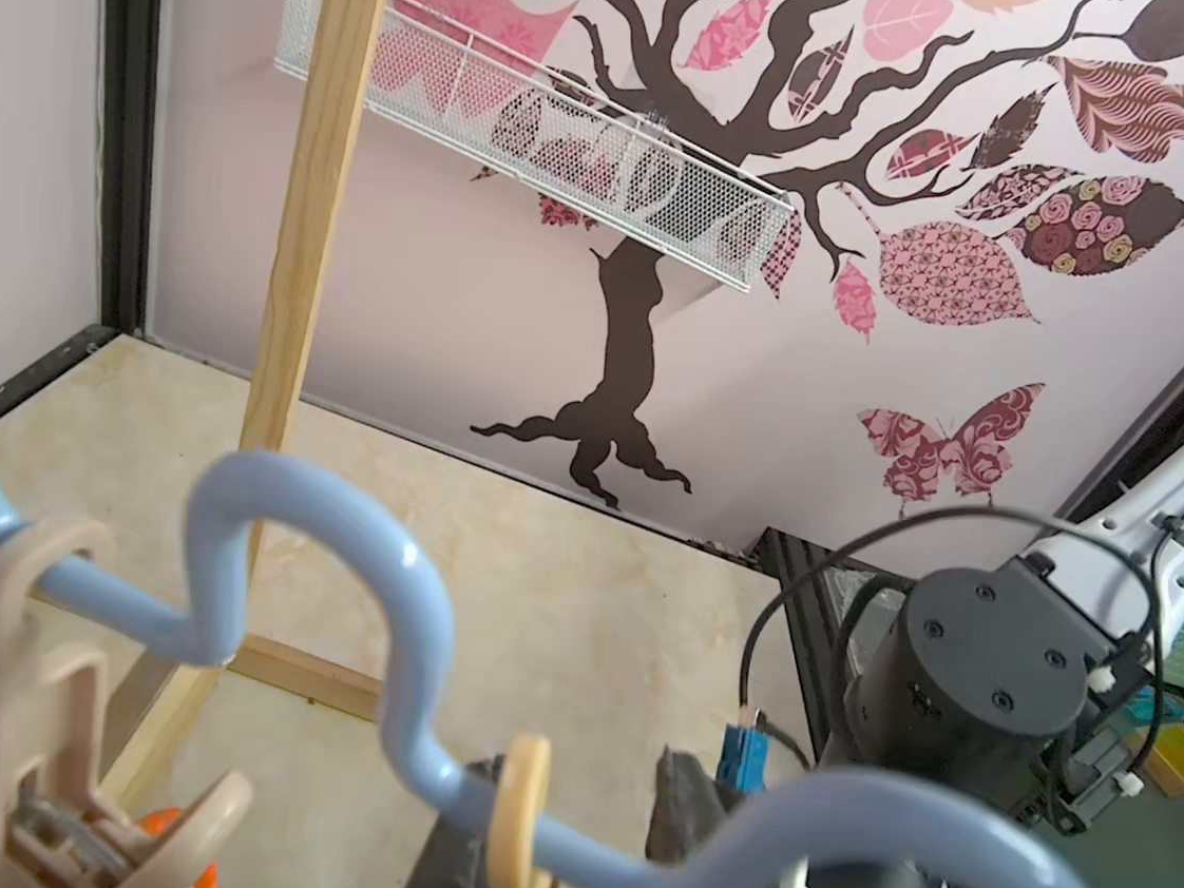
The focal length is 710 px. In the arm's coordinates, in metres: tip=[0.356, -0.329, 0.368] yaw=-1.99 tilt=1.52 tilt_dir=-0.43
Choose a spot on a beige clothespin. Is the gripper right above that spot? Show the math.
Beige clothespin: at (521, 868)
Where the gripper would land: below the image
Offset right in the image ~ -0.009 m
Offset up in the image ~ -0.016 m, ignoring height (the point only appears above the landing spot because of the viewpoint)
Image right, in the arm's axes = (cos(yaw), sin(yaw)) = (cos(-1.99), sin(-1.99)) = (-0.407, -0.913)
Image up, in the arm's axes = (-sin(yaw), cos(yaw)) = (0.913, -0.407)
Move = offset right * image right + offset up * image up = -0.009 * (-0.407, -0.913) + (-0.016) * (0.913, -0.407) = (-0.011, 0.015) m
Target = tip + move = (0.356, -0.329) + (-0.011, 0.015) = (0.345, -0.314) m
Distance to move = sqrt((-0.011)**2 + 0.015**2) = 0.019 m
Lined up (within 0.02 m)? 0.019 < 0.02, so yes
